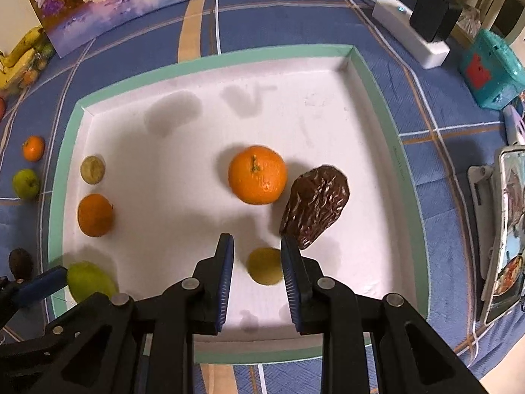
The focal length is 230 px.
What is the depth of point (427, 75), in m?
0.194
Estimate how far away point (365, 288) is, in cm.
13.8
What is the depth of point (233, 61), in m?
0.187
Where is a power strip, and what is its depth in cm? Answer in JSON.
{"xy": [392, 15], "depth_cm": 20.0}
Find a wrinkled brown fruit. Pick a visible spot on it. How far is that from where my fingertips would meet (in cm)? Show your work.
Where the fingertips would meet: at (257, 244), depth: about 12.9 cm
Wrinkled brown fruit: at (319, 195), depth: about 13.2 cm
Forward = object depth - fingertip depth = 13.2 - 12.9 = 0.3 cm
Right of the fingertips: about 3.7 cm
Down from the fingertips: about -2.8 cm
Total distance = sqrt(forward^2 + right^2 + down^2) = sqrt(0.3^2 + 3.7^2 + (-2.8)^2) = 4.6 cm
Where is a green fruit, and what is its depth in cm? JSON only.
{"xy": [85, 278], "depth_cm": 12.6}
